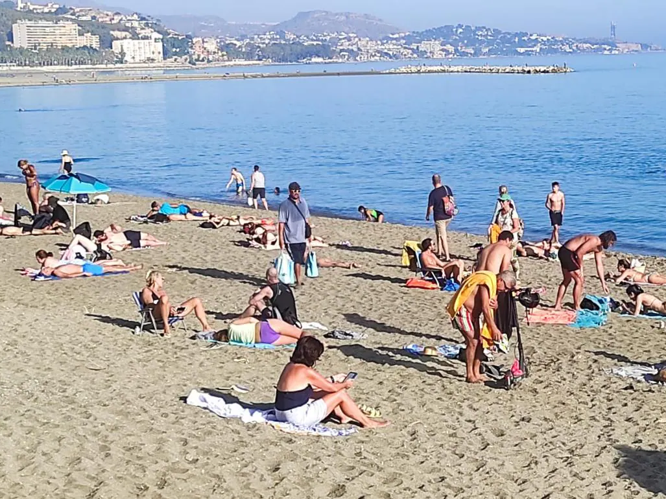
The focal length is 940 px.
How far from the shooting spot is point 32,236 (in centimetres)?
1877

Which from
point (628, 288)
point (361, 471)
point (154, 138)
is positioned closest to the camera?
point (361, 471)

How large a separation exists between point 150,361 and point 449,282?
5.74 m

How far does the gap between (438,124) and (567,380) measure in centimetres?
5330

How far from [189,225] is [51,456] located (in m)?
13.8

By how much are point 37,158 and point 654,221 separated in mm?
29810

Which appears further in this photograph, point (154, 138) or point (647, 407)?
point (154, 138)

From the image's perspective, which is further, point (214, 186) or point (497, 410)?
point (214, 186)

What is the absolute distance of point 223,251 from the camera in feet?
57.8

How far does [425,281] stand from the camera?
14.6m

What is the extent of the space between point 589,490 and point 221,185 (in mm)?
28012

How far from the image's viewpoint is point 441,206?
15.8 metres

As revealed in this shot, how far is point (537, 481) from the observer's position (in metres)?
7.04

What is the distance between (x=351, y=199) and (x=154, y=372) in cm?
2140

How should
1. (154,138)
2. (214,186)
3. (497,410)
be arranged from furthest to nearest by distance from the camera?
(154,138), (214,186), (497,410)

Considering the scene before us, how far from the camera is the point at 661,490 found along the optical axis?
269 inches

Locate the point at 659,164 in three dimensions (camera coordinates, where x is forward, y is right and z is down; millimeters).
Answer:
(38063, 13378, -3492)

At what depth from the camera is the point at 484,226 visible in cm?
2473

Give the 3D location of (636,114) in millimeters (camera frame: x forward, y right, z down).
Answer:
(65517, 21368, -9522)

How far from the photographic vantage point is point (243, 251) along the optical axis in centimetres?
1758

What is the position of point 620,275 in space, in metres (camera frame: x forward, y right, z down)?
(14.96, 4.63, 0.42)

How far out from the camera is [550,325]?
39.8 ft

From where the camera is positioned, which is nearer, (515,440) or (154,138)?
(515,440)
